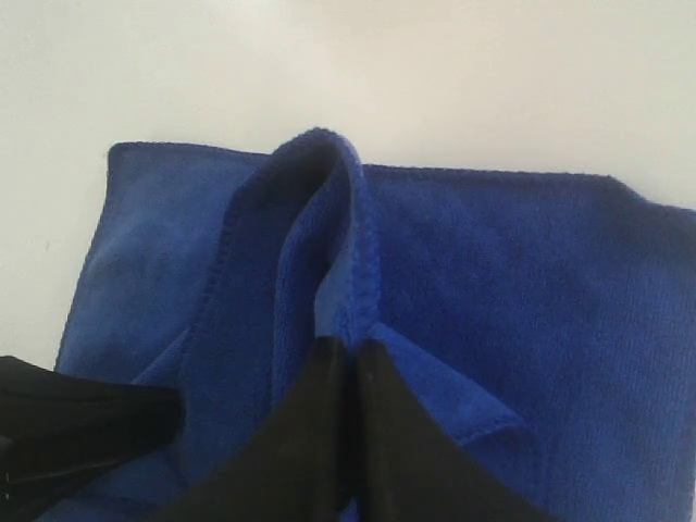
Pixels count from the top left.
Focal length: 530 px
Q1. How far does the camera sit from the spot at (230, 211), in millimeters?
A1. 248 millimeters.

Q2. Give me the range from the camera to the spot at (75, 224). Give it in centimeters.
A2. 32.2 centimeters.

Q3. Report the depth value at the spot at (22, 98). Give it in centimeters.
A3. 38.6 centimeters.

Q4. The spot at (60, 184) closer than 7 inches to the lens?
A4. No.

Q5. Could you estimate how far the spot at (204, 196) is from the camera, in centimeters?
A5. 27.4 centimeters.

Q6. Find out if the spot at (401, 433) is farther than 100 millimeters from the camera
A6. No.

